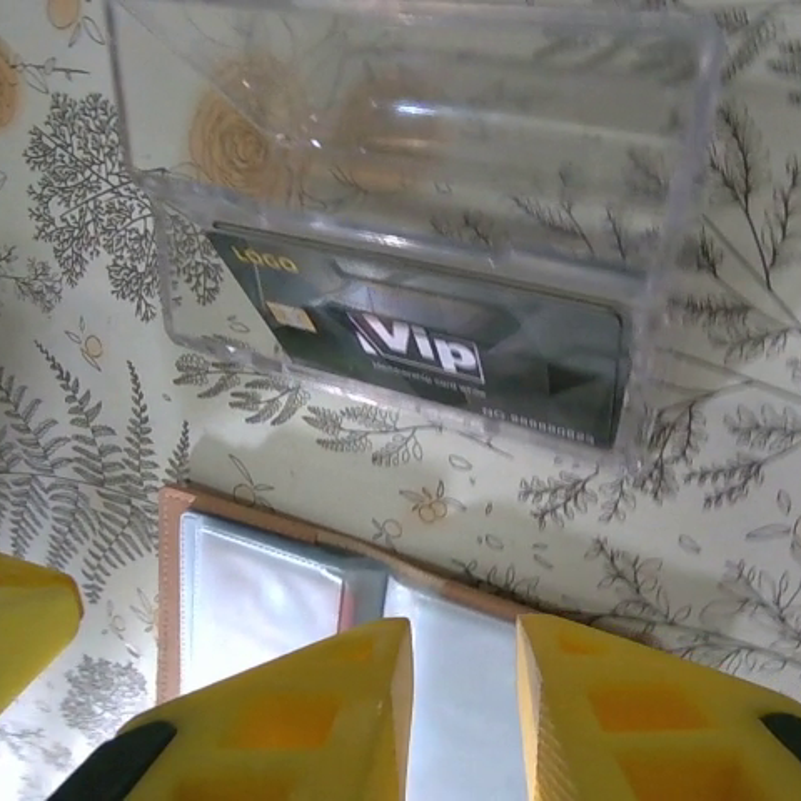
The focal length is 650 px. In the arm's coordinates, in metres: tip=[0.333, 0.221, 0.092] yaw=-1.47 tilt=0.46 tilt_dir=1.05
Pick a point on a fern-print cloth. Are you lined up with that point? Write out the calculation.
Fern-print cloth: pixel (795, 538)
Where the gripper would land: (578, 488)
Offset right in the picture ≈ 0.051 m
Offset up in the picture ≈ -0.007 m
Picture right, in the arm's axes = (cos(yaw), sin(yaw)) = (cos(-1.47), sin(-1.47)) = (0.101, -0.995)
Picture up, in the arm's axes = (-sin(yaw), cos(yaw)) = (0.995, 0.101)
Move = offset right × picture right + offset up × picture up = 0.051 × (0.101, -0.995) + (-0.007) × (0.995, 0.101) = (-0.002, -0.051) m
New position = tip + move = (0.333, 0.221) + (-0.002, -0.051) = (0.331, 0.170) m
Distance to move = √((-0.002)² + (-0.051)²) = 0.051 m
Lined up (within 0.02 m)? 0.051 ≥ 0.02, so no
